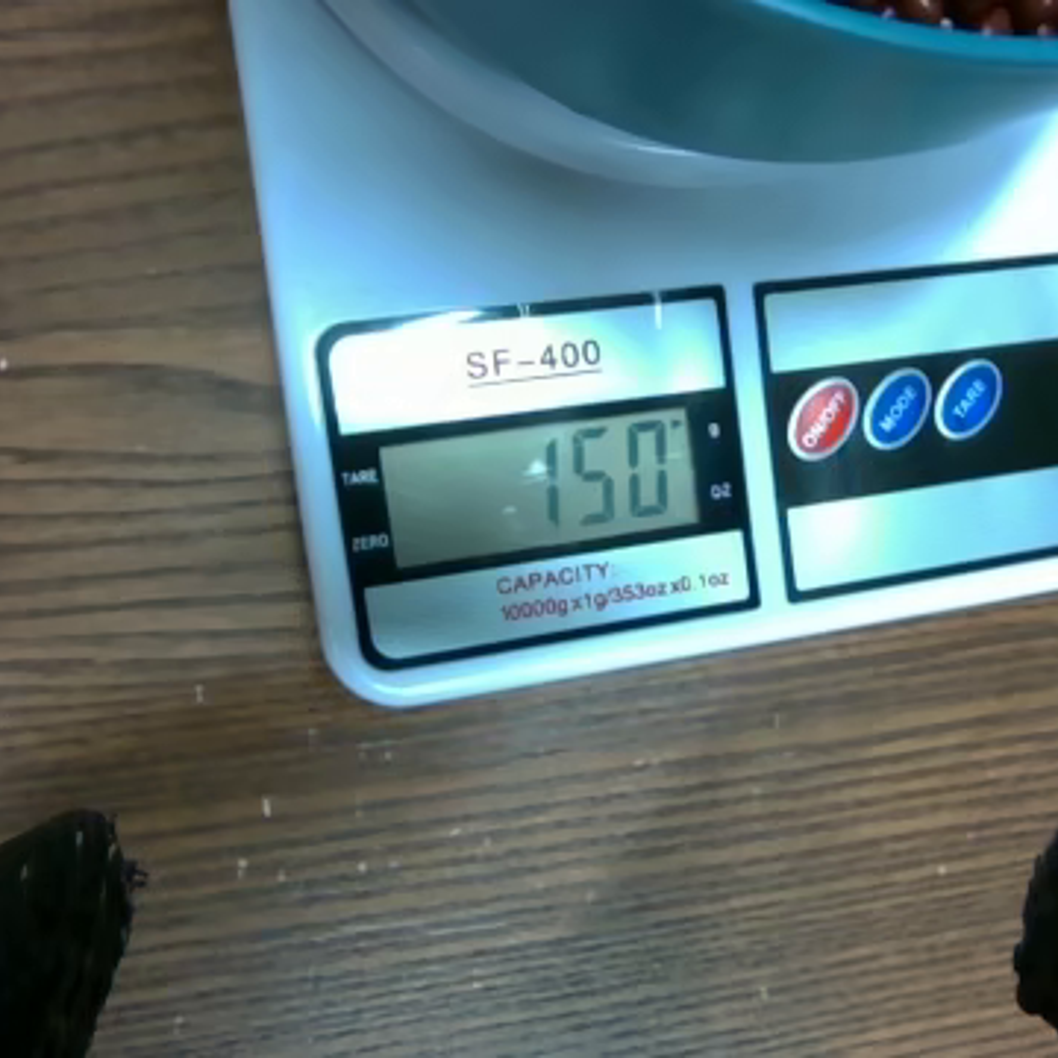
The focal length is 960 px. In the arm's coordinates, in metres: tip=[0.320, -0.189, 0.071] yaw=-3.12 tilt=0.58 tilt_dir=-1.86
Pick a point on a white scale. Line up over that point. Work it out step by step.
White scale: pixel (703, 421)
Where the gripper would land: (500, 755)
Gap right in the picture ≈ 0.031 m
Gap up in the picture ≈ 0.058 m
Picture right, in the arm's axes = (cos(yaw), sin(yaw)) = (cos(-3.12), sin(-3.12)) = (-1.000, -0.022)
Picture up, in the arm's axes = (-sin(yaw), cos(yaw)) = (0.022, -1.000)
Move = gap right × picture right + gap up × picture up = 0.031 × (-1.000, -0.022) + 0.058 × (0.022, -1.000) = (-0.030, -0.059) m
New position = tip + move = (0.320, -0.189) + (-0.030, -0.059) = (0.290, -0.248) m
Length of the move = √((-0.030)² + (-0.059)²) = 0.066 m
Lined up before the move (within 0.02 m)? 0.066 ≥ 0.02, so no
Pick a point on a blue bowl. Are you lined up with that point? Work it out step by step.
Blue bowl: pixel (739, 77)
Where the gripper would land: (500, 755)
Gap right in the picture ≈ 0.013 m
Gap up in the picture ≈ 0.079 m
Picture right, in the arm's axes = (cos(yaw), sin(yaw)) = (cos(-3.12), sin(-3.12)) = (-1.000, -0.022)
Picture up, in the arm's axes = (-sin(yaw), cos(yaw)) = (0.022, -1.000)
Move = gap right × picture right + gap up × picture up = 0.013 × (-1.000, -0.022) + 0.079 × (0.022, -1.000) = (-0.011, -0.079) m
New position = tip + move = (0.320, -0.189) + (-0.011, -0.079) = (0.309, -0.268) m
Length of the move = √((-0.011)² + (-0.079)²) = 0.080 m
Lined up (within 0.02 m)? 0.080 ≥ 0.02, so no
